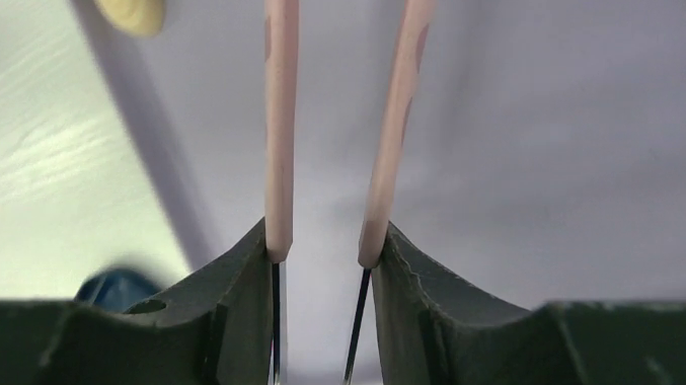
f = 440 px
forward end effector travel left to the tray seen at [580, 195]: 1.5 centimeters
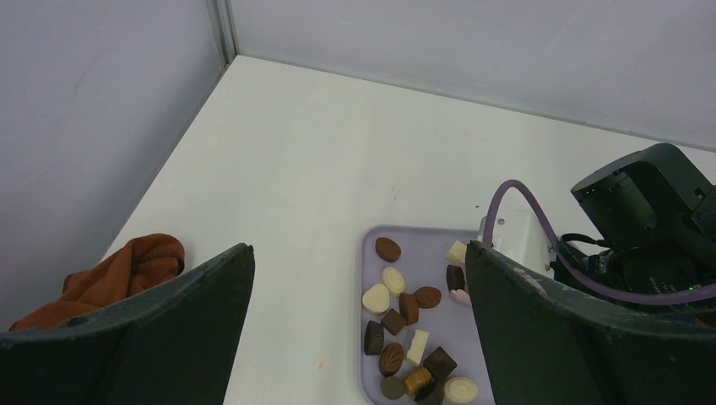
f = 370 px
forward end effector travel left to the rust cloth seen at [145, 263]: 11.3 centimeters
